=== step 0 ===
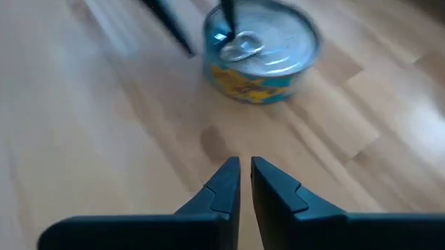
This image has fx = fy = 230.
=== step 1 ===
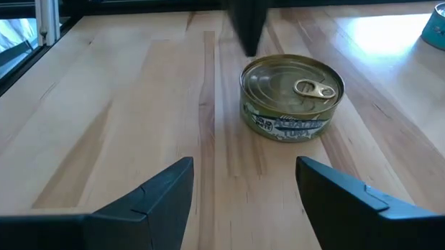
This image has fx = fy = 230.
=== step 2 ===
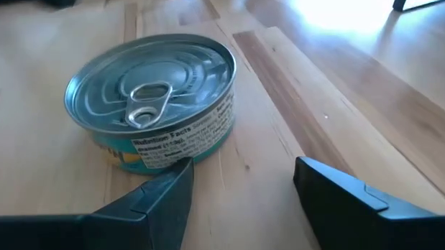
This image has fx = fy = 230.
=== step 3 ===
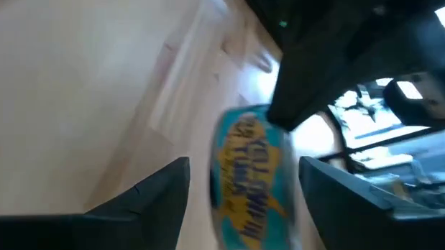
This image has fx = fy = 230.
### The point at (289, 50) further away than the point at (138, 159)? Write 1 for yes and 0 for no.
0

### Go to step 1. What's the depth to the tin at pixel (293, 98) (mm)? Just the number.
182

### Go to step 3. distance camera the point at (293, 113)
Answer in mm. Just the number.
99

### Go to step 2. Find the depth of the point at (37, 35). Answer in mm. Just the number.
256

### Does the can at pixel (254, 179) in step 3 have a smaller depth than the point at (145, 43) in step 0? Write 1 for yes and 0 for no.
1

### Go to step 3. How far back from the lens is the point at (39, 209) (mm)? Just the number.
103

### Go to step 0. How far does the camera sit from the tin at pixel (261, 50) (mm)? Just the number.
162

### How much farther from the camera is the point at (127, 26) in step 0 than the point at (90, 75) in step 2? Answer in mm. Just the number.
89

